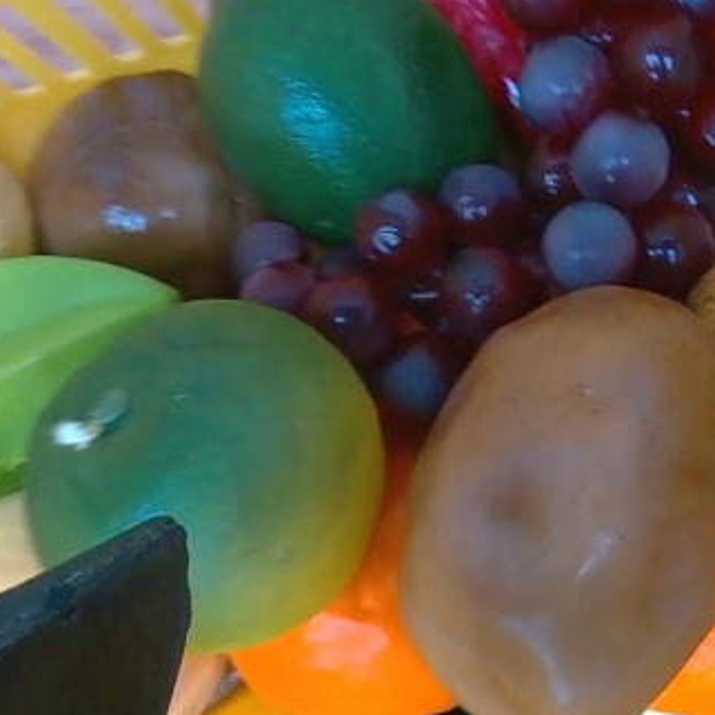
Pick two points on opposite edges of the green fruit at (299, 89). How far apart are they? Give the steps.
Real size ~ 6.1 cm
Edge pixels: (214, 135), (439, 14)
Size in the image = sqrt((439 - 214)**2 + (135 - 14)**2) = 255 px
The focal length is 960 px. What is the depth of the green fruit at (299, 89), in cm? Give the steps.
Depth = focal length * real size / size in the image = 960 * 6.1 / 255 = 23.0 cm
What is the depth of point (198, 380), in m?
0.18
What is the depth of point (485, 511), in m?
0.17
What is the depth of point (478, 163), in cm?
22.7
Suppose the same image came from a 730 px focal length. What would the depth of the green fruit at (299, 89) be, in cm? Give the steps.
Depth = focal length * real size / size in the image = 730 * 6.1 / 255 = 17.5 cm
